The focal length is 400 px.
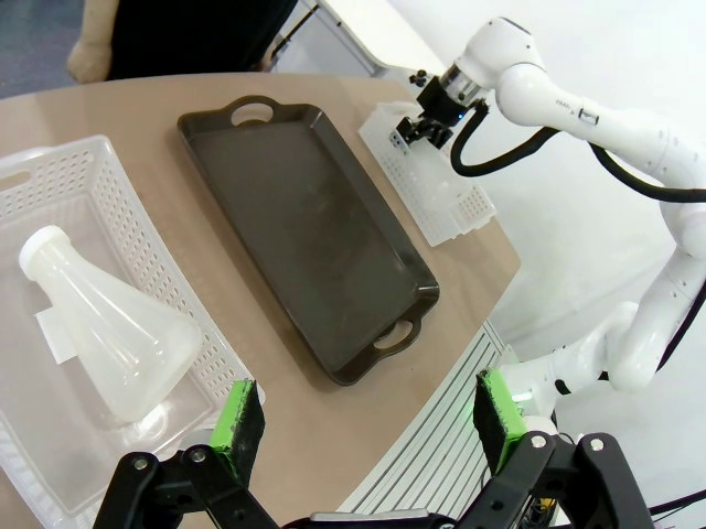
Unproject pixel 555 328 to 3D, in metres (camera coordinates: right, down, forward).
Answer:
(0.883, 0.258, 1.577)

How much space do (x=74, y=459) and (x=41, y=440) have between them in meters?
0.03

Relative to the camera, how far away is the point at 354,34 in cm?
100.7

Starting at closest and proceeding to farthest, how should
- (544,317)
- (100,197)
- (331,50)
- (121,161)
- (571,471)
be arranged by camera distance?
(571,471), (100,197), (121,161), (544,317), (331,50)

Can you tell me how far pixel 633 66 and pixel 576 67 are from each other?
226 millimetres

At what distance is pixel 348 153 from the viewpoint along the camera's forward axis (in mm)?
640

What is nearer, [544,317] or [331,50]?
[544,317]

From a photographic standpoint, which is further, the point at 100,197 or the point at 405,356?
the point at 405,356

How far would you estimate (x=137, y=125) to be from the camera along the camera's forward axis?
42.5cm

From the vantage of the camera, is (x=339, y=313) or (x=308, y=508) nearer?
(x=308, y=508)

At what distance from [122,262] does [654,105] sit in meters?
1.55

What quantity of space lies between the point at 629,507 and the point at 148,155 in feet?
1.66

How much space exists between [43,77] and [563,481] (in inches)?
74.93

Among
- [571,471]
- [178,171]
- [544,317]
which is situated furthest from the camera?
[544,317]

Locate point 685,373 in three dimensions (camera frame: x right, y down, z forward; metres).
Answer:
(1.264, 0.392, 1.100)

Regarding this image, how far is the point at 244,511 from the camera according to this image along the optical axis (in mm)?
73

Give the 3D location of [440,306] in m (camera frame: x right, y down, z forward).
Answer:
(0.149, 0.063, 0.665)

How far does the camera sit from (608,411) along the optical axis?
1.34 m

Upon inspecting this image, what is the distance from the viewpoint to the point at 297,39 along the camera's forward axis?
1.91 m

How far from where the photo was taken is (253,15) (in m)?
0.57

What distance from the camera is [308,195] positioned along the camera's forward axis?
22.32 inches

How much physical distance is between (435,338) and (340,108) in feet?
1.54

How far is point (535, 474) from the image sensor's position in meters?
0.08
